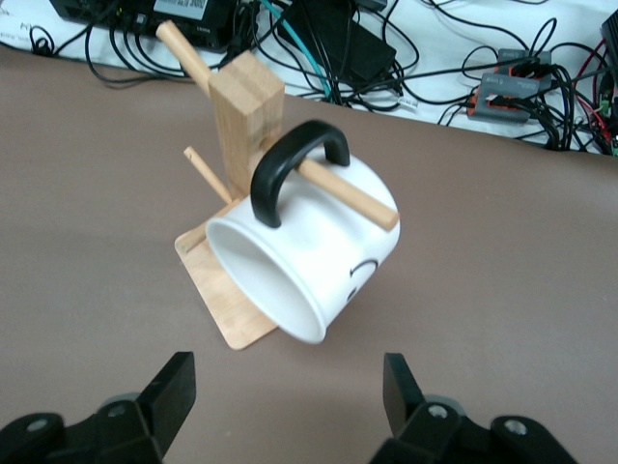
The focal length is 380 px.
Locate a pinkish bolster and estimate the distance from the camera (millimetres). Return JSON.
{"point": null, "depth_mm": null}
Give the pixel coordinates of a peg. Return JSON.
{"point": [348, 188]}
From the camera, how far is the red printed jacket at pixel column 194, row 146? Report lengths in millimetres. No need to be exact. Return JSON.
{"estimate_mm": null}
